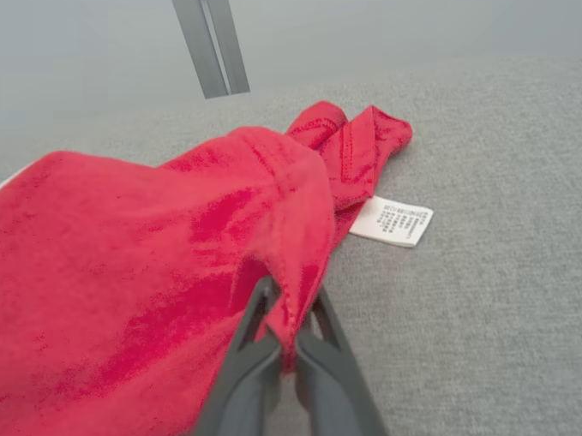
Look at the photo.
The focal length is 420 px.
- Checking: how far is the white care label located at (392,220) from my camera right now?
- Maybe 0.196 meters.
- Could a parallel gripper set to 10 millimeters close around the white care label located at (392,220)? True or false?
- false
